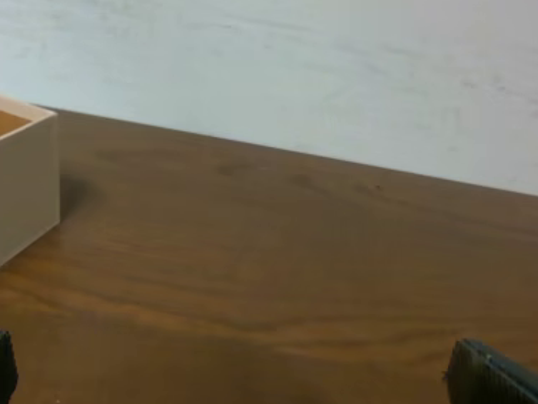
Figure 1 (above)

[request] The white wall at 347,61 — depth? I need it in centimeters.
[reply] 58.4 cm.
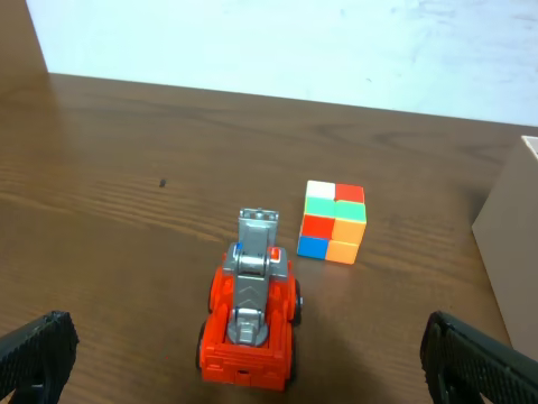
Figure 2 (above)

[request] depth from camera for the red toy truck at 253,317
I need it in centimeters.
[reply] 21.1 cm.
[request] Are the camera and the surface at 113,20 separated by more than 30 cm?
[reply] Yep.
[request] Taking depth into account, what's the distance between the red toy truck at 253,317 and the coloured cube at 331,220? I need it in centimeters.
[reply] 11.7 cm.
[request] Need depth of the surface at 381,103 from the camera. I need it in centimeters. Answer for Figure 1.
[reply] 61.1 cm.
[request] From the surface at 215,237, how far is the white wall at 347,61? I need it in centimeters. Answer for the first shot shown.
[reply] 29.7 cm.
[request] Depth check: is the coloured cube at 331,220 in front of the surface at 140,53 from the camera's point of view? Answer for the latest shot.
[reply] Yep.
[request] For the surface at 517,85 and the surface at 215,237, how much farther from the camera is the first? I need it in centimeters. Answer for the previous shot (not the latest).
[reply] 17.4 cm.
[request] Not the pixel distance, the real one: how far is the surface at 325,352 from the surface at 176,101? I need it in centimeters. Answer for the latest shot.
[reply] 45.9 cm.
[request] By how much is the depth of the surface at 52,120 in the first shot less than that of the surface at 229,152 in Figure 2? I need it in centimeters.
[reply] 12.1 cm.
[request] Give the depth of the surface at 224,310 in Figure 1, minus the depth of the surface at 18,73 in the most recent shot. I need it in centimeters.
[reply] -25.3 cm.
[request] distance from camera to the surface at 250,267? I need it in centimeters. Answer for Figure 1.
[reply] 40.1 cm.
